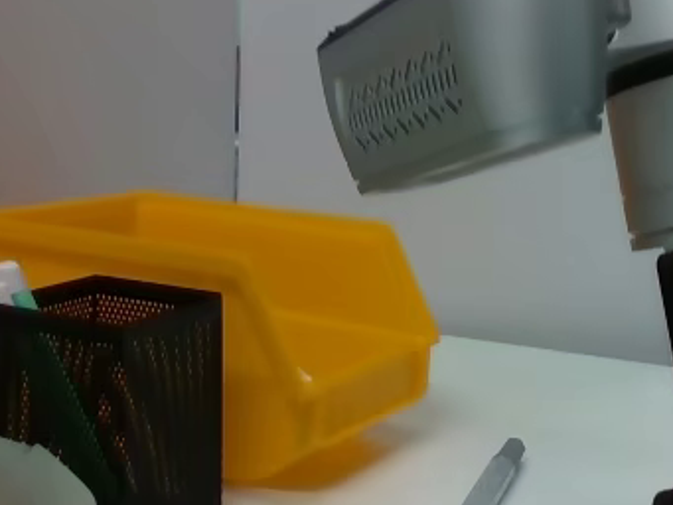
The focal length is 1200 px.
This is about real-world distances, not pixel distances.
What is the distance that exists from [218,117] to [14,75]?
8.90 inches

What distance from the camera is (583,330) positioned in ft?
2.98

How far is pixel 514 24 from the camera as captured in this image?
0.877 ft

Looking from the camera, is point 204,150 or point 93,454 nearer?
point 93,454

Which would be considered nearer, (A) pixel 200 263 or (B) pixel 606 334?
(A) pixel 200 263

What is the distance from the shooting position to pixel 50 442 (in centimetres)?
49.5

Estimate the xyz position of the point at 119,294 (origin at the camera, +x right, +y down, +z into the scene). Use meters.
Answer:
(-0.099, 0.020, 0.555)

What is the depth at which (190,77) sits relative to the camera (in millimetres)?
890

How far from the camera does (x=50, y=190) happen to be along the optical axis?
30.11 inches

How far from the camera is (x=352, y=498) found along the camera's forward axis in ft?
1.92

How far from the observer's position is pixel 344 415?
0.58 m

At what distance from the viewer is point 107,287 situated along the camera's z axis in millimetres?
557

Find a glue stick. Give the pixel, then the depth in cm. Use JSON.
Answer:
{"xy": [10, 283], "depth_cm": 50.0}

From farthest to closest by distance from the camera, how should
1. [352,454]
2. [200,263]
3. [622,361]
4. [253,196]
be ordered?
[253,196], [622,361], [352,454], [200,263]

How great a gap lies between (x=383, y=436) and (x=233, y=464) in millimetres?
117

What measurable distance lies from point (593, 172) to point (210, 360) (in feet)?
1.47

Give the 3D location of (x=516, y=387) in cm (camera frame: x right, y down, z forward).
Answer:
(11.7, 8.8, 77.7)

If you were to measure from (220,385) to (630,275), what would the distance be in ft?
1.48

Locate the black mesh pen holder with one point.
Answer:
(115, 421)
